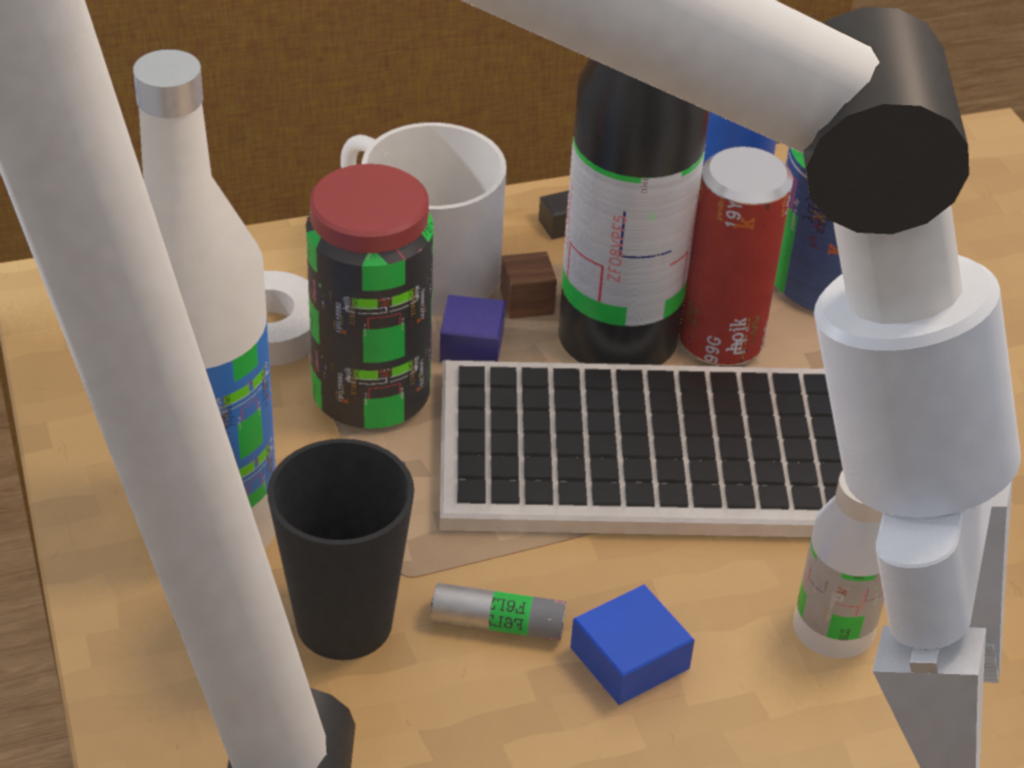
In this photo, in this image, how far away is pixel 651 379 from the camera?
1.14 metres

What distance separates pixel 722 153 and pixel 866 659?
306mm

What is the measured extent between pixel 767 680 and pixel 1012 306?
365mm

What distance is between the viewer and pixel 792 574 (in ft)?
3.45

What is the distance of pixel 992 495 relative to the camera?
698 mm

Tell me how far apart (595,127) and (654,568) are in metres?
0.25

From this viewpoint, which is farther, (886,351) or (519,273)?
(519,273)

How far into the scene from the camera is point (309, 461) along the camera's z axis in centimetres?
96.7

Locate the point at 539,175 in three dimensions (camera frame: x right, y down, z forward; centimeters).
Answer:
(2.4, -18.3, 166.2)

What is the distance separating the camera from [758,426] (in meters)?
1.11

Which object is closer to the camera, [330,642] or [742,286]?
[330,642]

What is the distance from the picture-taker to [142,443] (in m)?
0.66

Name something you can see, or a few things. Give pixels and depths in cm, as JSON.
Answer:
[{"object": "cup", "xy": [342, 573], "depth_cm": 93.4}, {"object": "bottle", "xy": [841, 579], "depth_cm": 96.8}]

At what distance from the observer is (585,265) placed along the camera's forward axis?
1.12 meters

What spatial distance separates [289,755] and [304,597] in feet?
0.58

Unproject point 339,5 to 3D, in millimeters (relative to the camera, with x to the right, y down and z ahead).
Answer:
(-135, -297, 1484)

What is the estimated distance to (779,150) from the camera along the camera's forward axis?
1.34m

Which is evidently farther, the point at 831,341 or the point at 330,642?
the point at 330,642
